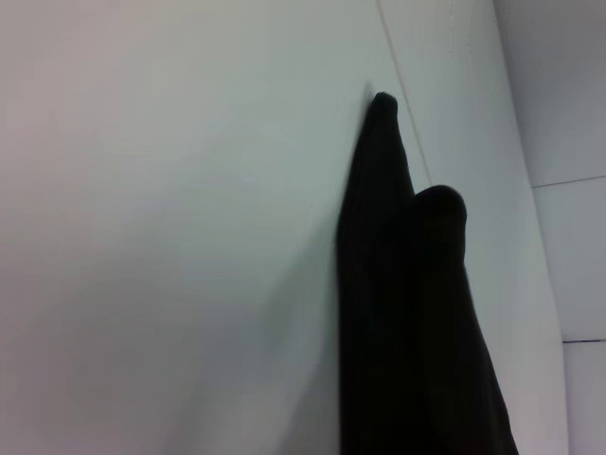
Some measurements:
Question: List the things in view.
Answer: Black gripper-like fingers, pale surface, greyish panels or tiles

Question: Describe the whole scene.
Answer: A smooth, whitish surface fills most of the view, with a thin line running down it near the top. A black shape with two rounded tips, likely the gripper's fingers, comes in from the bottom. On the right is a greyish area divided by dark, roughly horizontal lines, which could be floor tiles or panels.

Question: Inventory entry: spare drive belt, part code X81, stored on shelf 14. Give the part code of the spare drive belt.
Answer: The part code of the spare drive belt is X81.

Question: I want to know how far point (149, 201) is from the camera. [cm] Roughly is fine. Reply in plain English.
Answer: The camera sees point (149, 201) at a depth of 14 centimeters.

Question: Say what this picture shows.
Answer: A dark, two-pronged shape, probably the gripper, reaches up from the bottom edge in front of a plain pale surface.

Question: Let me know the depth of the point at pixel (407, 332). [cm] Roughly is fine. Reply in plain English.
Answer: The distance between the camera and the point at pixel (407, 332) comes out to 25 centimeters.

